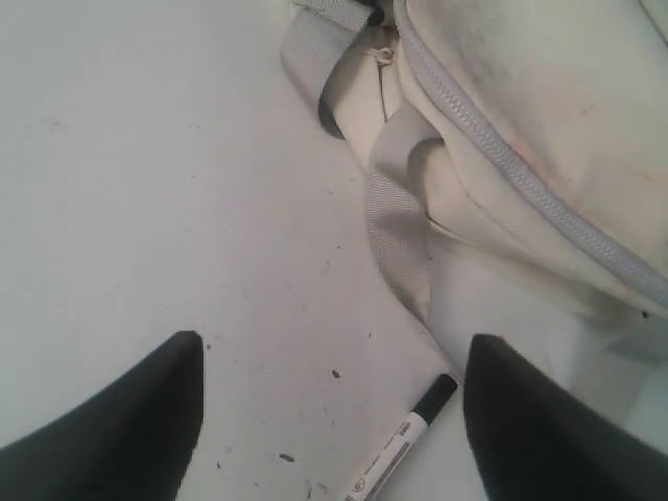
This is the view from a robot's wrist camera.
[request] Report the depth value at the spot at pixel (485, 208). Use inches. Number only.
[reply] 12.0
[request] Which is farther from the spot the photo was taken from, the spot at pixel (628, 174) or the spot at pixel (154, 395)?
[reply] spot at pixel (628, 174)
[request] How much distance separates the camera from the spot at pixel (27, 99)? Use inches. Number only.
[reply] 10.9
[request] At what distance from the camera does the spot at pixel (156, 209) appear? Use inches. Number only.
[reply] 11.5
